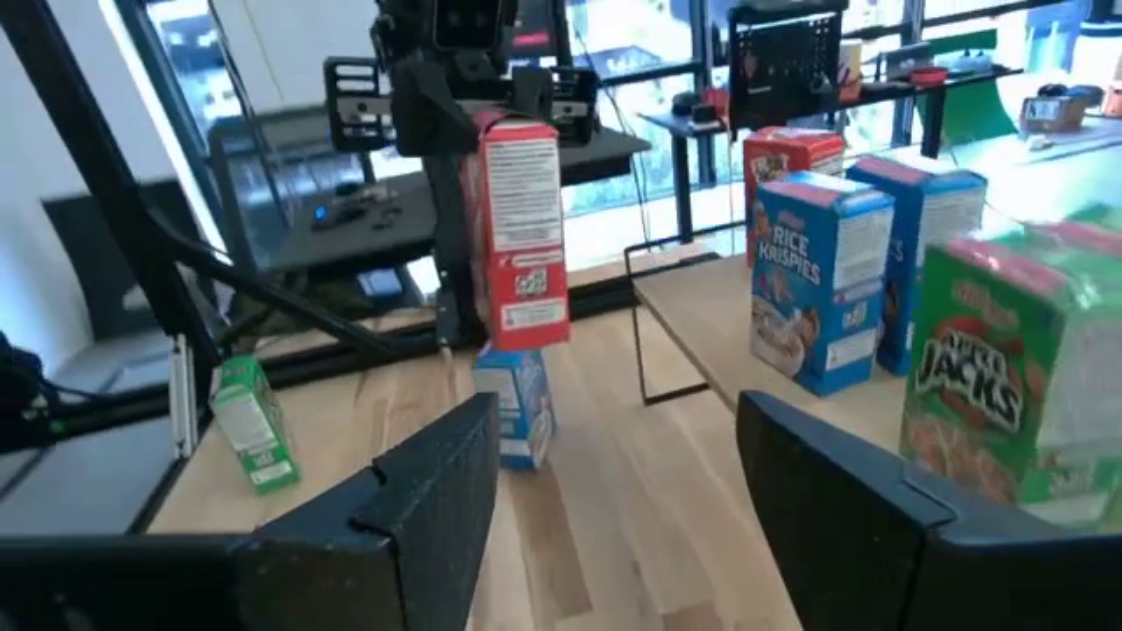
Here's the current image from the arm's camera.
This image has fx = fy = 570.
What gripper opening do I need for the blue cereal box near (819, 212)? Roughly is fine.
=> 3 in
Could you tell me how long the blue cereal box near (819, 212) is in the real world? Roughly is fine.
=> 5 in
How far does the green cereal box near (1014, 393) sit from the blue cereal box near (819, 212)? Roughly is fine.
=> 5 in
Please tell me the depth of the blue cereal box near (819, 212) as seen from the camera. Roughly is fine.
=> 12 in
